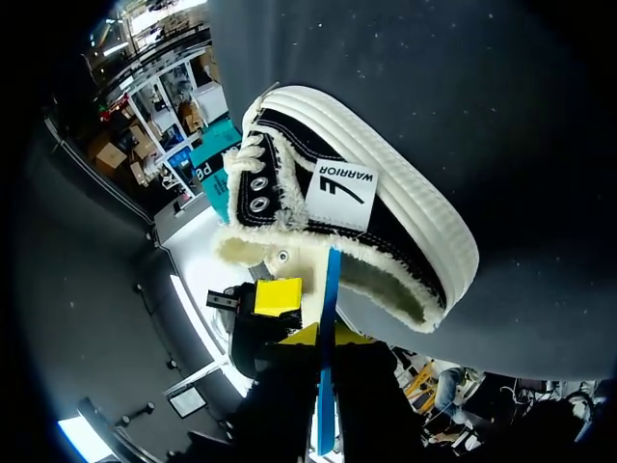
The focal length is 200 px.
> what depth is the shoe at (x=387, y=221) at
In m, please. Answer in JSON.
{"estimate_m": 0.099}
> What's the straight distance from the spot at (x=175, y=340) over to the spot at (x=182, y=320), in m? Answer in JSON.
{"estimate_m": 0.368}
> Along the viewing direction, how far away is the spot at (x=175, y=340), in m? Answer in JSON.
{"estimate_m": 2.251}
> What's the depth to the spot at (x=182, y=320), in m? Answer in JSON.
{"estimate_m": 2.396}
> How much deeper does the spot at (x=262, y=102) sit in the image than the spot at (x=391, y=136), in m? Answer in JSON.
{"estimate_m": 0.032}
